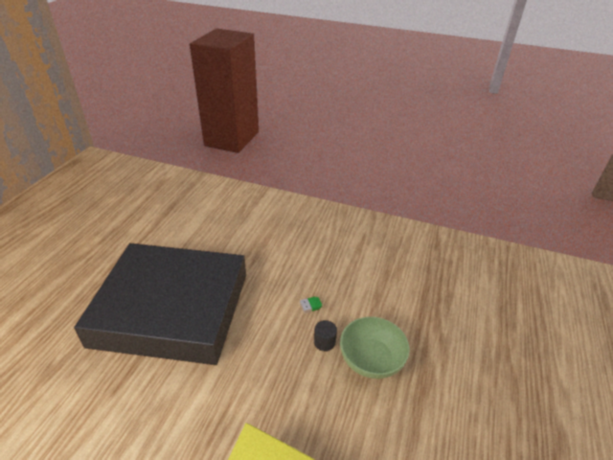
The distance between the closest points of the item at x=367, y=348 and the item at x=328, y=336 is 7mm.
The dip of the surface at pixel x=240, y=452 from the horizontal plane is 24°.
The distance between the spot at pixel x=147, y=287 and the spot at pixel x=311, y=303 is 232mm.
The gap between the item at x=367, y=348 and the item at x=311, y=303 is 62mm.
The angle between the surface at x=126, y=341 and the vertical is 0°.
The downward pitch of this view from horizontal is 40°.
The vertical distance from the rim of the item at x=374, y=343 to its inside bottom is 26mm.
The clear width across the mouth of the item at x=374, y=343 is 85mm.
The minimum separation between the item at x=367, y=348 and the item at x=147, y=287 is 156mm.
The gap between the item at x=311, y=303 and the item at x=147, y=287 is 92mm.
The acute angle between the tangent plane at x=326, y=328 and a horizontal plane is 0°.
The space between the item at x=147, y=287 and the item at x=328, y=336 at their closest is 120mm.
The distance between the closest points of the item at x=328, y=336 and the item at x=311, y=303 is 39mm.
